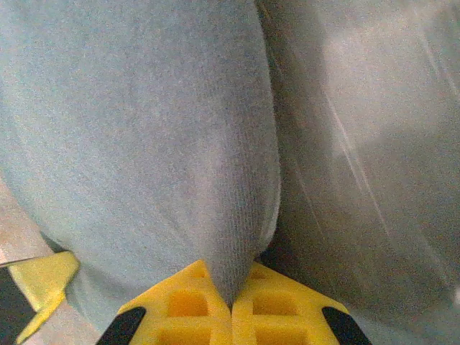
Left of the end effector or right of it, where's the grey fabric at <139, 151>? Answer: Left.
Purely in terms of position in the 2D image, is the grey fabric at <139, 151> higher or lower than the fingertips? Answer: In the 2D image, the grey fabric at <139, 151> appears higher than the fingertips.
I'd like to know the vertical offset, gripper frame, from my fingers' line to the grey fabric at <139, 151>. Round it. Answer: 1 inch up.
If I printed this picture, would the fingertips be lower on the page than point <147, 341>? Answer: No.
